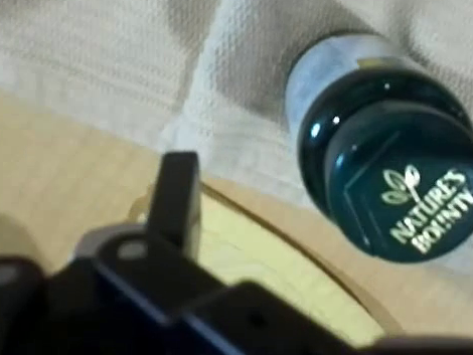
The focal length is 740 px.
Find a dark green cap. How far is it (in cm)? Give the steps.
Position in the image: (406, 169)
Opposite edges: (406, 102), (406, 261)
Size in the image = 261 - 102 = 159 px
Physical size ≈ 4.4 cm
Depth = focal length * physical size / size in the image = 740 * 4.4 / 159 = 20.5 cm
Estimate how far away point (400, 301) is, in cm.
31.3
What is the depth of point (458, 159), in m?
0.195
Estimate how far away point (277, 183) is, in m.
0.279
